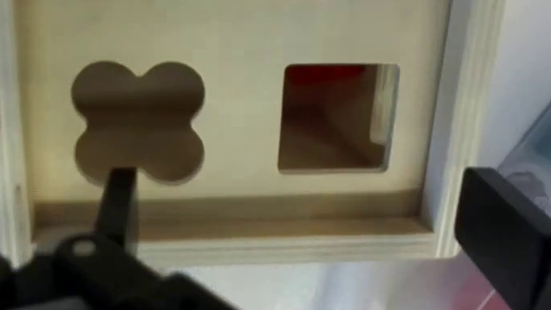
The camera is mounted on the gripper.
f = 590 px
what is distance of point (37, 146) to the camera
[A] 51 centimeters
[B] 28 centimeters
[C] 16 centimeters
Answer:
C
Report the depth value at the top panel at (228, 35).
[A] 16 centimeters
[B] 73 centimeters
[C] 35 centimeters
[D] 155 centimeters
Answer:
A
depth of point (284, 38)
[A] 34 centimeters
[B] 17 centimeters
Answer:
B
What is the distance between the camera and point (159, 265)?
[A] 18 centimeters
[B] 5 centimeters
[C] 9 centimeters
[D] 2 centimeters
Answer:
A
